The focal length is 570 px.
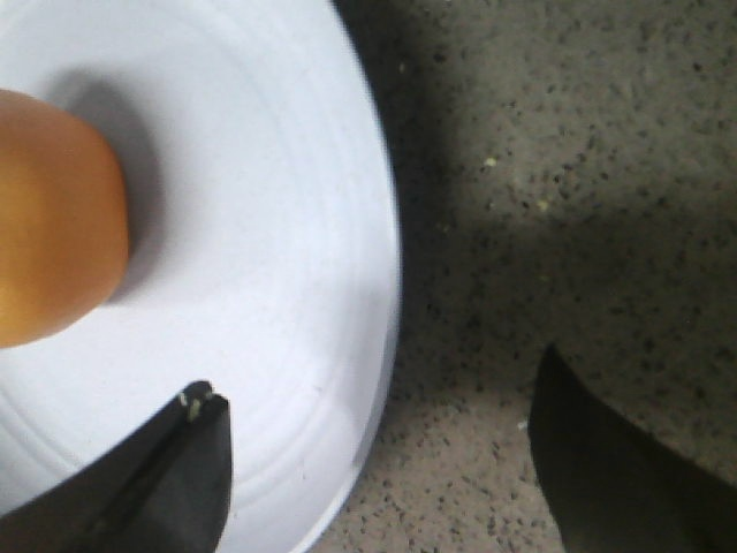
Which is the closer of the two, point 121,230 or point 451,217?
point 451,217

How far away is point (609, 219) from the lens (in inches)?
5.23

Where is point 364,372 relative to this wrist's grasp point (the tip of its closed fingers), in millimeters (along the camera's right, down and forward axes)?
(-3, -4, 27)

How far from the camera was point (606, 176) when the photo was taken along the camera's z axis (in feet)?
0.433

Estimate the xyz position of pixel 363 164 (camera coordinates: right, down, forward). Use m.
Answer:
(0.000, -0.023, 0.134)

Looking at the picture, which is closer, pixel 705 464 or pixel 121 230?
pixel 705 464

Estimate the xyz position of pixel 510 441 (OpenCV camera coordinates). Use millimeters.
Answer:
(38, 47, 150)

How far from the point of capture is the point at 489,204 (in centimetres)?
14.3

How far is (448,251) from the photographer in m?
0.149

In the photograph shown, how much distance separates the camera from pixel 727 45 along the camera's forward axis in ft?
0.392

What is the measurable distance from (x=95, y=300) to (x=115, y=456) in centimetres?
9.7

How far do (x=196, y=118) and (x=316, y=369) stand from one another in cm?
8.3

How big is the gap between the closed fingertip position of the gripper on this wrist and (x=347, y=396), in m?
0.034

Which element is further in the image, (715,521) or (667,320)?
(667,320)

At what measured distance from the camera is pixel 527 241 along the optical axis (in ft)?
0.461

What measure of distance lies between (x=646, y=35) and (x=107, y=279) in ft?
0.508

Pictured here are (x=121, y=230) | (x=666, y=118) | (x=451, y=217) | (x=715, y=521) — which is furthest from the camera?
(x=121, y=230)

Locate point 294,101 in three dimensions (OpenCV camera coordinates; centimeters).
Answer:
(-1.9, -4.3, 15.3)

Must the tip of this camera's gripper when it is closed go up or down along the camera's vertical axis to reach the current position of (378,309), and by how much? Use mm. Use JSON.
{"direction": "up", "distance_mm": 21}

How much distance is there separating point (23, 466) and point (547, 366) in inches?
7.78

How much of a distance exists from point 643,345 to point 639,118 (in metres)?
0.052

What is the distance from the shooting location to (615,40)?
0.128 meters

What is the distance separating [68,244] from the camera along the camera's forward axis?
0.155m

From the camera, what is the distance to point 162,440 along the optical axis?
0.089 metres

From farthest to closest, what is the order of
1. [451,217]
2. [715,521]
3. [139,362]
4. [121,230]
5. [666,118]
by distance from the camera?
[139,362] > [121,230] > [451,217] > [666,118] > [715,521]

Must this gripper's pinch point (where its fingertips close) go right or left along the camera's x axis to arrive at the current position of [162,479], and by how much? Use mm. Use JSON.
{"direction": "left", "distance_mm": 33}

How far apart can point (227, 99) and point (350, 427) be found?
0.325ft
